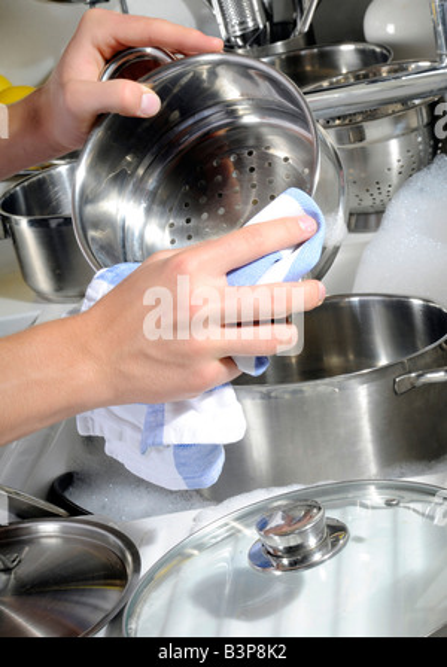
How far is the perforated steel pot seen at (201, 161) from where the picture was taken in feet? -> 4.1
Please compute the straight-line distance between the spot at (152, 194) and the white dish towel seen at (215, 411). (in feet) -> 1.0
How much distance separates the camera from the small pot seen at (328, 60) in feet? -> 6.6
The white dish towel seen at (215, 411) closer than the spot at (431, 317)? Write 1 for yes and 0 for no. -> 1
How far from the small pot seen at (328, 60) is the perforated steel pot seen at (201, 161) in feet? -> 2.6
